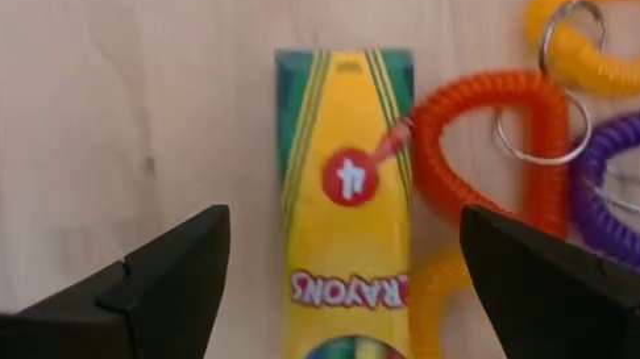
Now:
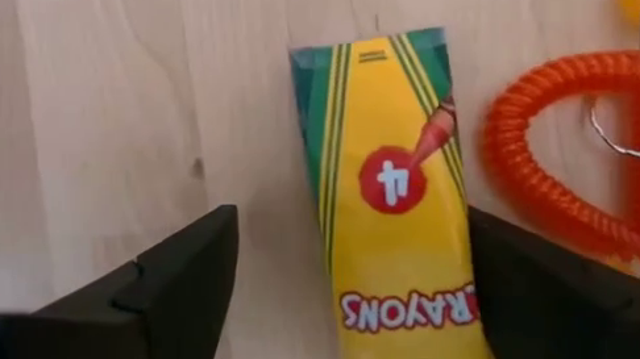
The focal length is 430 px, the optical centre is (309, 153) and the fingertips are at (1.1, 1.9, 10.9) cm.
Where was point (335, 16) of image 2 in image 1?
[278, 29]
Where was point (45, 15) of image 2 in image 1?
[9, 17]
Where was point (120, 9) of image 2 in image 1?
[80, 15]
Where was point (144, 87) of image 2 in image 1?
[101, 91]
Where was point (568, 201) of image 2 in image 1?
[473, 199]
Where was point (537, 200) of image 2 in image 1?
[448, 198]
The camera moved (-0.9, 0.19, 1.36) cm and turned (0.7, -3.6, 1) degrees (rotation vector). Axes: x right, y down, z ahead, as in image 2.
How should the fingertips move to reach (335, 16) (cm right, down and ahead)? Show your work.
Same point in image 1: (278, 29)
Lens distortion: small
Without the rotation = (278, 29) rotated by (-0.7, 3.6, -1) degrees = (303, 35)
Disparity in x = 303 - 335 = -32 px
Pixels from centre = 303 - 309 = -6 px
Depth = (focal length × move right - pixels from centre × move ahead) / disparity = (430 × (-0.9) - (-6) × 1.36) / (-32) = (-387 - (-8.16)) / (-32) = -378.84 / (-32) = 11.8 cm
Right of the camera = (x - centre x) × depth / focal length = (335 - 309) × 11.8 / 430 = 0.7 cm
Down from the camera = (y - centre y) × depth / focal length = (16 - 153) × 11.8 / 430 = -3.8 cm
Offset = (right, down, depth) - fingertips = (0.7, -3.8, 11.8) - (1.1, 1.9, 10.9) = (-0.4, -5.7, 0.9) cm
Is that point where the fingertips would close? no
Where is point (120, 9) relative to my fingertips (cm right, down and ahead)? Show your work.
Same point in image 1: (80, 15)
Lens distortion: small
Without the rotation = (80, 15) rotated by (-0.7, 3.6, -1) degrees = (112, 29)
Disparity in y = 29 - 9 = 20 px
Pixels from centre = 29 - 153 = -124 px
Depth = (focal length × move down - pixels from centre × move ahead) / disparity = (430 × 0.19 - (-124) × 1.36) / 20 = (81.7 - (-168.64)) / 20 = 250.34 / 20 = 12.5 cm
Right of the camera = (x - centre x) × depth / focal length = (120 - 309) × 12.5 / 430 = -5.5 cm
Down from the camera = (y - centre y) × depth / focal length = (9 - 153) × 12.5 / 430 = -4.2 cm
Offset = (right, down, depth) - fingertips = (-5.5, -4.2, 12.5) - (1.1, 1.9, 10.9) = (-6.6, -6.1, 1.6) cm
Is that point where the fingertips would close? no
